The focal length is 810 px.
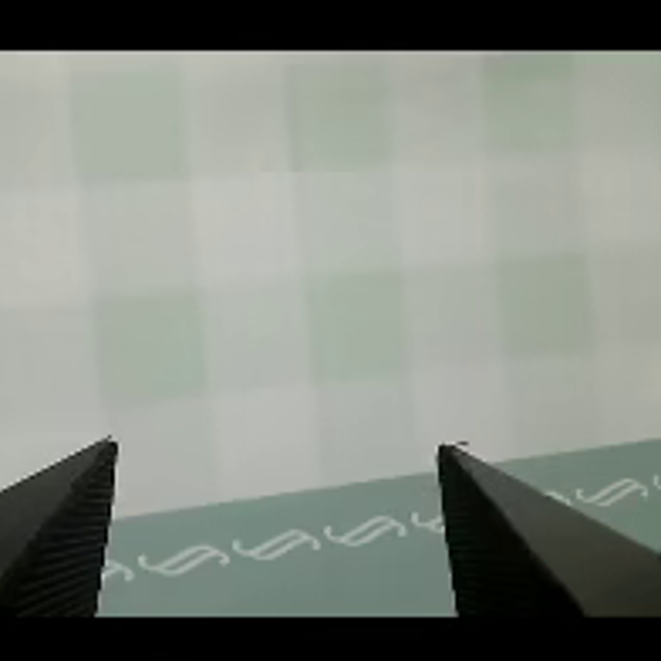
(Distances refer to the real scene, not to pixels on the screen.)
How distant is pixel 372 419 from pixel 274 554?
63 mm

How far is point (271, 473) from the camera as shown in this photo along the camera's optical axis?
30.3 centimetres

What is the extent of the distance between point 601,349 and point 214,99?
7.17 inches

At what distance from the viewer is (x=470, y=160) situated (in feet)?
1.053

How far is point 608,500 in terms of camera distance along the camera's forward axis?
1.096 ft

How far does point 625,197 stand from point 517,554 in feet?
0.903

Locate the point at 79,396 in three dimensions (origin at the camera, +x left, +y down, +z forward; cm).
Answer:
(9.0, 2.4, 28.7)

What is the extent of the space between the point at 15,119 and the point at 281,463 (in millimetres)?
157

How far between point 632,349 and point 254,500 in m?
0.166

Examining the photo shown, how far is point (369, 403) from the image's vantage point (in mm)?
312

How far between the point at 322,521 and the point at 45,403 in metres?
0.111

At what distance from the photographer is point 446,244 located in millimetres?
319

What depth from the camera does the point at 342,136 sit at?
309 millimetres

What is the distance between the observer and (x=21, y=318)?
283mm

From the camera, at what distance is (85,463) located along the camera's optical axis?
110mm

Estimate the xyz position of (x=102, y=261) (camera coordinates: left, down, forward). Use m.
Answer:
(0.082, -0.025, 0.289)

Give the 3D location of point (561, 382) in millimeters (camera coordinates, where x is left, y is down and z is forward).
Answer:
(-93, 21, 330)

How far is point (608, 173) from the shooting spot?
1.099 feet
